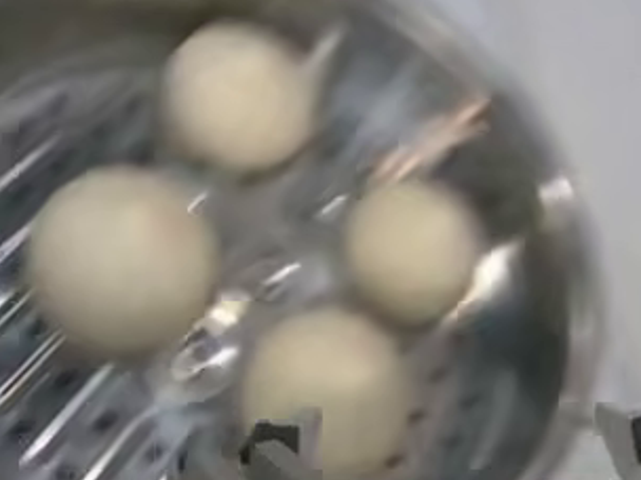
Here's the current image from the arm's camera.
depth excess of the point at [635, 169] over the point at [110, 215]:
31.9 cm
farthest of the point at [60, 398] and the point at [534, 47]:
the point at [534, 47]
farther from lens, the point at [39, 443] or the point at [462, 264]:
the point at [462, 264]
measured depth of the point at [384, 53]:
38.3 cm
